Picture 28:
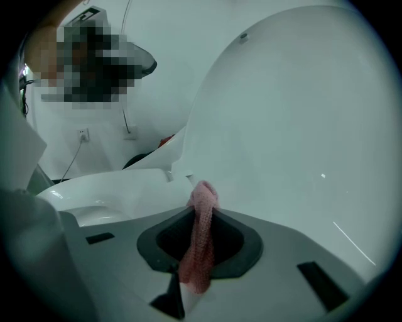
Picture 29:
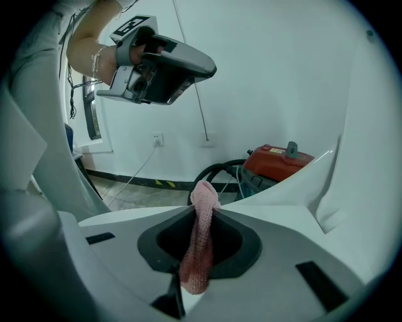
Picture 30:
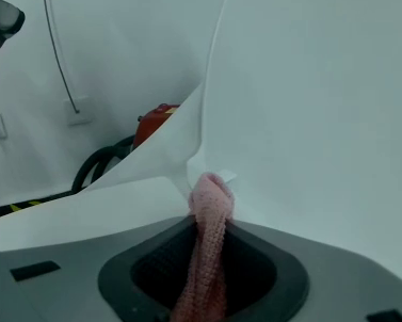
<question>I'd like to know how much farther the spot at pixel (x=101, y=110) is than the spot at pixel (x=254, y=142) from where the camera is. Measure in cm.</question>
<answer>Compared with the spot at pixel (x=254, y=142), the spot at pixel (x=101, y=110) is farther from the lens by 41cm.</answer>
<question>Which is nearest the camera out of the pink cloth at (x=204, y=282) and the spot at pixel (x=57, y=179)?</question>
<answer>Comparing how far the pink cloth at (x=204, y=282) and the spot at pixel (x=57, y=179) are from the camera, the nearer is the pink cloth at (x=204, y=282).</answer>
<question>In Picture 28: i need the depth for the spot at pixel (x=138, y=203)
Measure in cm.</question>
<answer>The camera is separated from the spot at pixel (x=138, y=203) by 12cm.</answer>
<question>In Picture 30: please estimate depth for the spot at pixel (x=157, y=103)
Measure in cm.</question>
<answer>The range from the camera to the spot at pixel (x=157, y=103) is 65cm.</answer>
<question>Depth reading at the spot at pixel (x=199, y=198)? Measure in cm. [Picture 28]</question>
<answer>By my estimate, the spot at pixel (x=199, y=198) is 11cm from the camera.</answer>
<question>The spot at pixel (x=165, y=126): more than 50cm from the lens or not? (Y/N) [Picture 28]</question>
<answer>Y</answer>
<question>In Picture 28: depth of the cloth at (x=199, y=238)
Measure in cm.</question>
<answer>The image puts the cloth at (x=199, y=238) at a depth of 8cm.</answer>
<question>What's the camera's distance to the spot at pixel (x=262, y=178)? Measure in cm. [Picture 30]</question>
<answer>The distance from the camera to the spot at pixel (x=262, y=178) comes out to 13cm.</answer>
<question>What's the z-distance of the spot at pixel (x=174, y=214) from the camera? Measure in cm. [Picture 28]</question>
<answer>The z-distance from the camera to the spot at pixel (x=174, y=214) is 8cm.</answer>
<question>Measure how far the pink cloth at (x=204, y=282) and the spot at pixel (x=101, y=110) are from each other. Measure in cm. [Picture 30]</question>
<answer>The 3D distance between the pink cloth at (x=204, y=282) and the spot at pixel (x=101, y=110) comes to 65cm.</answer>
